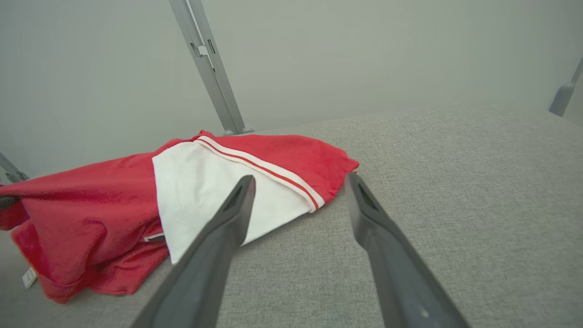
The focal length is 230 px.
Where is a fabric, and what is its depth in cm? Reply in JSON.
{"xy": [298, 167], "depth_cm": 23.7}
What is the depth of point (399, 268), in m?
0.06
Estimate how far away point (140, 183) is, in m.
0.20
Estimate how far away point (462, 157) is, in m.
0.25
